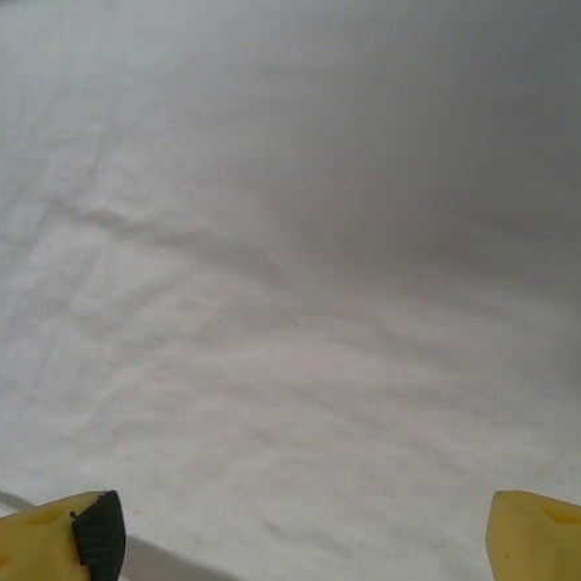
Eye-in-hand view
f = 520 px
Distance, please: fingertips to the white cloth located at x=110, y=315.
Measured from the fingertips, the white cloth located at x=110, y=315 is 13.2 cm away.
